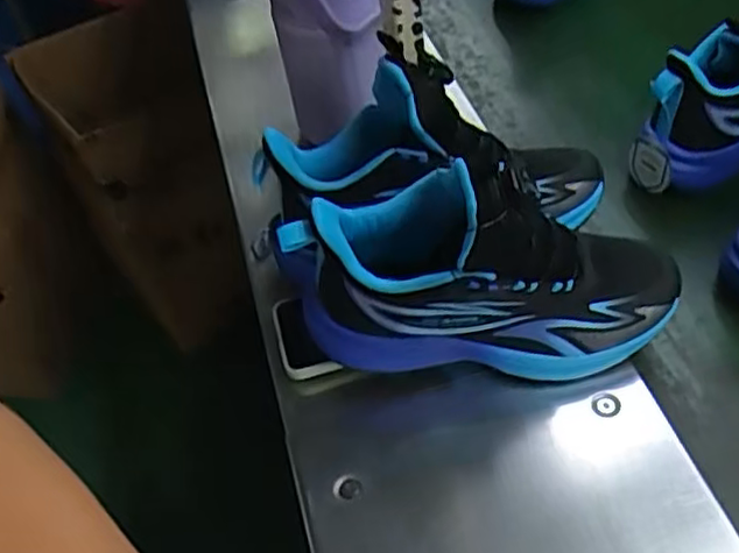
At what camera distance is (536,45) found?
0.854m

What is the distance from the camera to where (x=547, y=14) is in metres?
0.878

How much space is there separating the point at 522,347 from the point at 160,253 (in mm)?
983

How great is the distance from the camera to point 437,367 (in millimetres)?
511

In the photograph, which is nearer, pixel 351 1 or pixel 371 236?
pixel 371 236

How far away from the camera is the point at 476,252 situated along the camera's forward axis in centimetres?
41.8

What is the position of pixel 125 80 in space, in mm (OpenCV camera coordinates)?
(-355, -284, 1177)

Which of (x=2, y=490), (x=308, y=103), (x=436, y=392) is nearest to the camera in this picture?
(x=2, y=490)

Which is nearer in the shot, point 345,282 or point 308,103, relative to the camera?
point 345,282

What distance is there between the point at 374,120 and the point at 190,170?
680mm

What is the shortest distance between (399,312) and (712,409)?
0.225 meters

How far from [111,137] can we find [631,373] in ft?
2.846

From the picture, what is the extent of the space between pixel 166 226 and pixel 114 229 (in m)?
0.092

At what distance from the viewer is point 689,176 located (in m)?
0.624

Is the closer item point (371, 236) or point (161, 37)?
point (371, 236)

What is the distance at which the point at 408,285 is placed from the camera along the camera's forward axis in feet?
1.446

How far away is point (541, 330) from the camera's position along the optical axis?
1.553 feet

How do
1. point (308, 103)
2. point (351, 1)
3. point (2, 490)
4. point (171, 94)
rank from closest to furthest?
1. point (2, 490)
2. point (351, 1)
3. point (308, 103)
4. point (171, 94)

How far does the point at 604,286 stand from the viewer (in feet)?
1.568

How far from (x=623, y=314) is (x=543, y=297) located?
0.200ft

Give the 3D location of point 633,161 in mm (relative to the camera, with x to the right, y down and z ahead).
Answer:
(224, -97, 633)

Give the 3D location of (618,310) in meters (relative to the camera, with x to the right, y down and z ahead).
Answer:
(0.162, 0.022, 0.476)

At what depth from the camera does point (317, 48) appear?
25.58 inches
